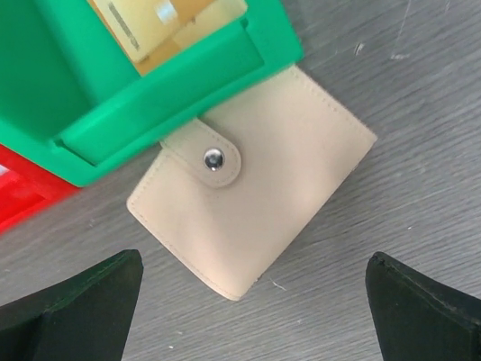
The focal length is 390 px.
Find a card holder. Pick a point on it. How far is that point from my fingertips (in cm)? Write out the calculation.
Where the fingertips would meet: pixel (250, 261), depth ≈ 14.9 cm
Card holder: pixel (250, 167), depth ≈ 19.4 cm
Forward = object depth - fingertip depth = 19.4 - 14.9 = 4.5 cm
Right of the fingertips ≈ -0.1 cm
Down from the fingertips ≈ -4.1 cm
Straight-line distance = sqrt(forward^2 + right^2 + down^2) = sqrt(4.5^2 + (-0.1)^2 + (-4.1)^2) = 6.1 cm
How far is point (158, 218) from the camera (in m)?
0.206
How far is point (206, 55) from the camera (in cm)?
14.8
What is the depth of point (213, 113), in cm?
19.1
